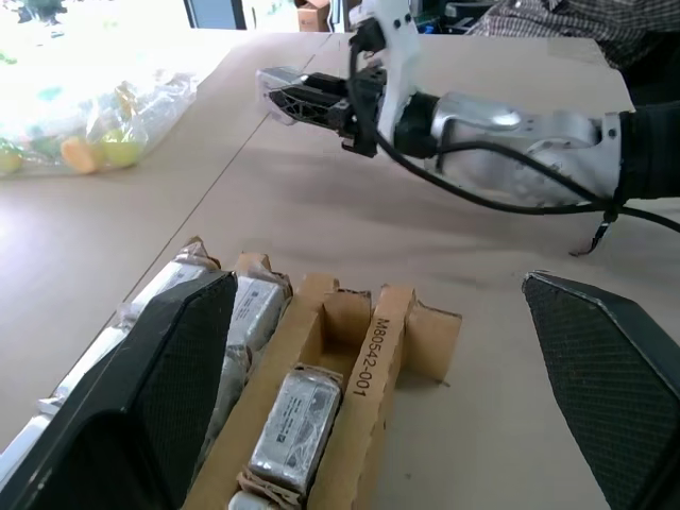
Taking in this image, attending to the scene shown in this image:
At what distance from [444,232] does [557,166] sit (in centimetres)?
8.4

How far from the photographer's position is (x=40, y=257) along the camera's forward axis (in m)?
0.301

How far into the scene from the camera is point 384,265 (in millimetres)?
282

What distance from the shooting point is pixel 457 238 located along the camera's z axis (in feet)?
0.975

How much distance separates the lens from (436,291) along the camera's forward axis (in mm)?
263

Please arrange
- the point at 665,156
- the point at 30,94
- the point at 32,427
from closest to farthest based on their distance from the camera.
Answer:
the point at 32,427, the point at 665,156, the point at 30,94

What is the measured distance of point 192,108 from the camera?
464 millimetres

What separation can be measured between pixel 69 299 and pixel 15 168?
0.197m

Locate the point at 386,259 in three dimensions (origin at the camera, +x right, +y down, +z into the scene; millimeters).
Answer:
(32, 2, 286)

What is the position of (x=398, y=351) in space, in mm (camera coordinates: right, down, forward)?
(29, 46, 202)

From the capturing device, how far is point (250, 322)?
0.196m

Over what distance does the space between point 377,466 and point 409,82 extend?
9.07 inches

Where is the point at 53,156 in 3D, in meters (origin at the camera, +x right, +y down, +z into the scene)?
(-0.260, -0.091, 0.375)

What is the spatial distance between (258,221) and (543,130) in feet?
0.681

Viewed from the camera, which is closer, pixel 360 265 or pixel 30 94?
pixel 360 265

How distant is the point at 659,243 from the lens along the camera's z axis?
282 millimetres

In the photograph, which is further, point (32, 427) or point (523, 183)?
point (523, 183)

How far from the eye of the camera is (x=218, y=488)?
155 mm

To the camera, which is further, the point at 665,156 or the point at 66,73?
the point at 66,73

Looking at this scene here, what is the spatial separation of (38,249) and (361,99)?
0.262 m

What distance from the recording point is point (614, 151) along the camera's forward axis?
252 millimetres

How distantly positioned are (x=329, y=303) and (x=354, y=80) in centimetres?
15.5

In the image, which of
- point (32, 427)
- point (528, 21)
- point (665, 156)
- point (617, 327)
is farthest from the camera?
point (528, 21)
